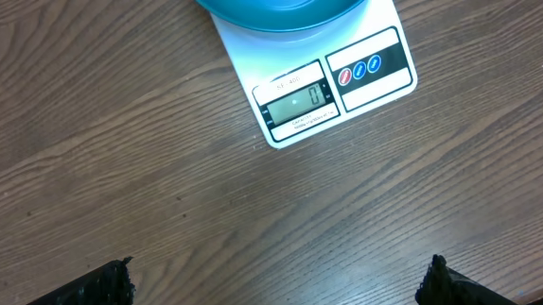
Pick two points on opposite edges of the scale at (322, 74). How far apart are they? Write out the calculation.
True size: about 15.2 cm
Edge pixels: (241, 83), (398, 17)
Apparent size = sqrt((398 - 241)^2 + (83 - 17)^2) = 170 px
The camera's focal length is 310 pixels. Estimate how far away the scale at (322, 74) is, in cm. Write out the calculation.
Depth = focal length * true size / apparent size = 310 * 15.2 / 170 = 27.7 cm
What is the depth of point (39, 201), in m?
0.324
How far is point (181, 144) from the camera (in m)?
0.312
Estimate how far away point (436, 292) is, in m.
0.093
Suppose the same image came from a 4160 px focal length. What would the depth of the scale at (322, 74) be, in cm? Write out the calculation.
Depth = focal length * true size / apparent size = 4160 * 15.2 / 170 = 372.0 cm
